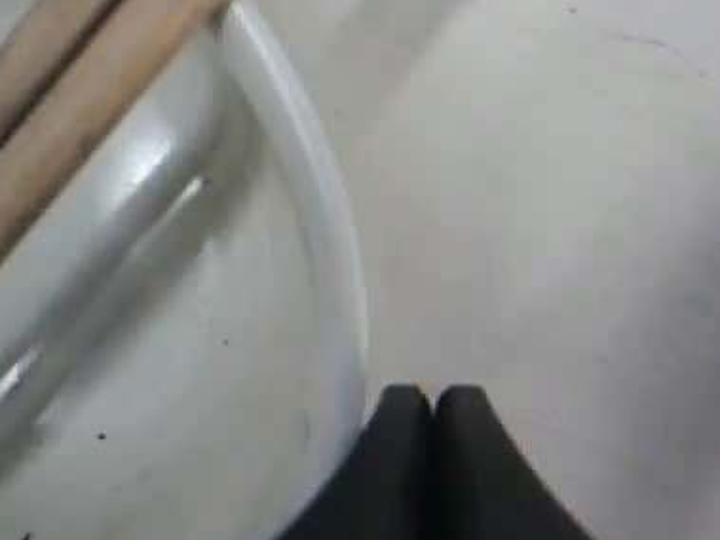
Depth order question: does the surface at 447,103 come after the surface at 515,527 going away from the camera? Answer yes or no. Yes.
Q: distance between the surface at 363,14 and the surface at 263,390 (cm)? 6.4 centimeters.
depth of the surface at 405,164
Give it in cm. 15.3 centimeters.
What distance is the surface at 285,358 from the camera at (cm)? 15.6 centimeters.
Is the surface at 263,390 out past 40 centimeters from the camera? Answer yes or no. No.
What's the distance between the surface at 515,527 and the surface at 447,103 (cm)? 8.3 centimeters.
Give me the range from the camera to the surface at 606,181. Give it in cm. 14.9 centimeters.
